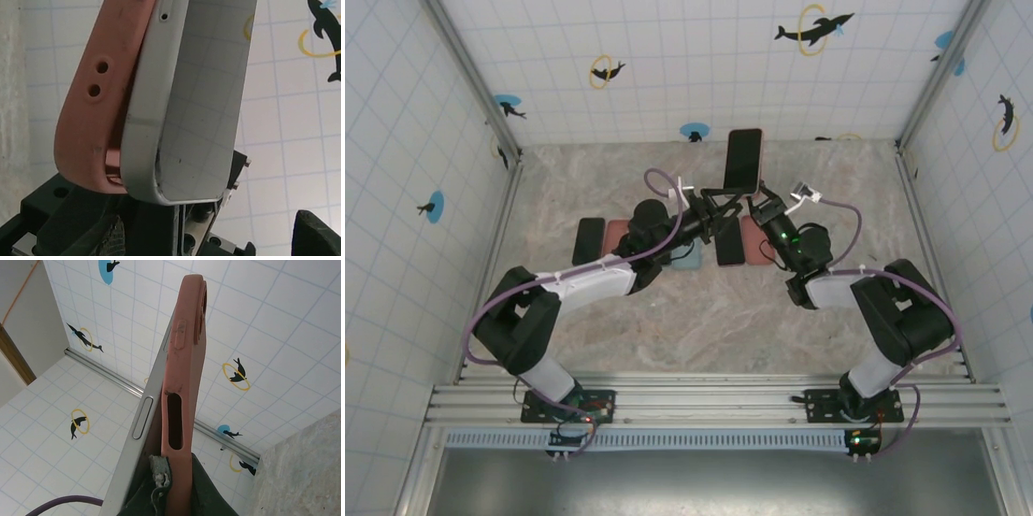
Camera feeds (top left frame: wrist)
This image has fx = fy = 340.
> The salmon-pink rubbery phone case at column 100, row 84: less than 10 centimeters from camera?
Yes
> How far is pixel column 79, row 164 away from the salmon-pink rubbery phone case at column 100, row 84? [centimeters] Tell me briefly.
Roughly 1.6 centimeters in a straight line.
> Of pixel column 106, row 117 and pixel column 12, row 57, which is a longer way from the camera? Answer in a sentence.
Pixel column 12, row 57 is further away.
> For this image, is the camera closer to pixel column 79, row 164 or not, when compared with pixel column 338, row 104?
Yes
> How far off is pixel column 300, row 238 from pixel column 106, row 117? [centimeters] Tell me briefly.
Straight line: 5.9 centimeters.
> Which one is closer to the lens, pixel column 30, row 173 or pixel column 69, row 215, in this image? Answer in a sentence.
The closer one is pixel column 69, row 215.
